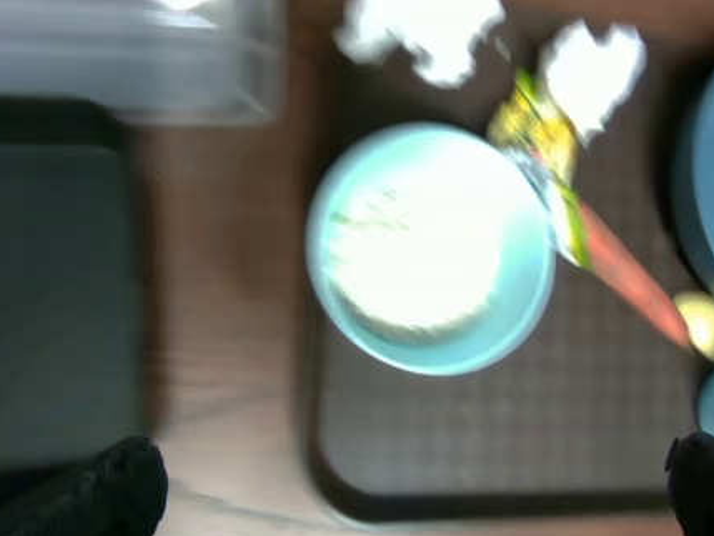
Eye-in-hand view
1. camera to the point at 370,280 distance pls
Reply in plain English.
Depth: 28.5 centimeters.
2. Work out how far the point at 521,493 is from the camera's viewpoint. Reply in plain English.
Looks like 30.0 centimeters.
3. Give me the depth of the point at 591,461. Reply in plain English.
The depth is 30.7 centimeters.
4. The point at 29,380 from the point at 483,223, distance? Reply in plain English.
Around 24.3 centimeters.
